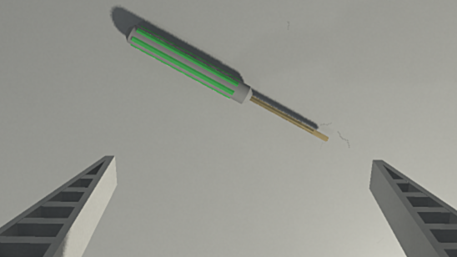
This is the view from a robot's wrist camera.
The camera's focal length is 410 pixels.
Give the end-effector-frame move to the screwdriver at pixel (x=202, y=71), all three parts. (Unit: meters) Left: 0.022 m, up: 0.021 m, forward: 0.071 m
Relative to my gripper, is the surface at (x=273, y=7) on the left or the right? Right
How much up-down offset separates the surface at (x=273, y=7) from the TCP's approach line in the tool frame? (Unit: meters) Up: 0.053 m
